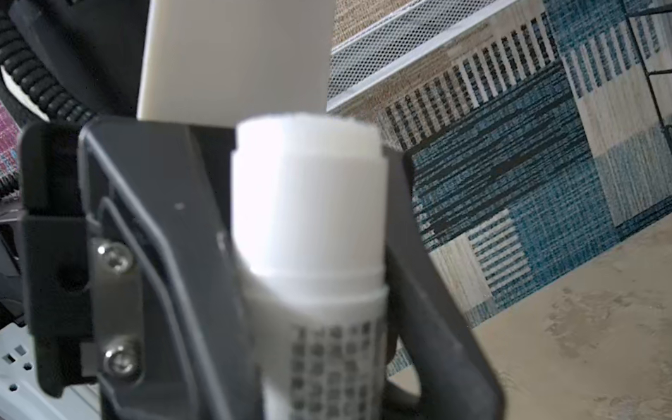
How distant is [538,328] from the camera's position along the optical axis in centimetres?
58.5

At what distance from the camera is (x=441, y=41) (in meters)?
0.587

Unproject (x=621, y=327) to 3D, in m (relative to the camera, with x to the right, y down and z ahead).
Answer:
(0.316, 0.124, 0.515)

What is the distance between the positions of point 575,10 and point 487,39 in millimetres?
125

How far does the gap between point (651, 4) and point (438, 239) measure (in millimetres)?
407

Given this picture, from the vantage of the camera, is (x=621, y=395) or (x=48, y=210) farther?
(x=621, y=395)

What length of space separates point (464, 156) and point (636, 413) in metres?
0.385

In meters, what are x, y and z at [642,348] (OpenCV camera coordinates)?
(0.313, 0.134, 0.472)

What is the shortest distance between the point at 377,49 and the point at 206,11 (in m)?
0.533

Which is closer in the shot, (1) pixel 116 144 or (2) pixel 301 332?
(2) pixel 301 332

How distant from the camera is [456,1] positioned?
61.8 centimetres

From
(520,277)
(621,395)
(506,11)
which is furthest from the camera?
(520,277)

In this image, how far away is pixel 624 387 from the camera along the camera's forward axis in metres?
0.438

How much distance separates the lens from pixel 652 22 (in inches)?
27.10

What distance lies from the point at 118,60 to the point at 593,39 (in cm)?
69.1

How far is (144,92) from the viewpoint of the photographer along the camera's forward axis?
0.114m

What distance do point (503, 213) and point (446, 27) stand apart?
0.852 ft

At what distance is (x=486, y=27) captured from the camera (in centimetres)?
67.5

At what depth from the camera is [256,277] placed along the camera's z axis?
7.1cm

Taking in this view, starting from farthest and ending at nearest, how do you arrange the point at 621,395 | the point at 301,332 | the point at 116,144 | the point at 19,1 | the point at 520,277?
the point at 520,277
the point at 621,395
the point at 19,1
the point at 116,144
the point at 301,332

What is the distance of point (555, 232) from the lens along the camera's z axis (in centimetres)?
72.6

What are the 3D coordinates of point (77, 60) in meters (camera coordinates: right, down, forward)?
(-0.090, -0.047, 0.175)

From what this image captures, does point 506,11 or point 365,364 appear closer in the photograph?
point 365,364
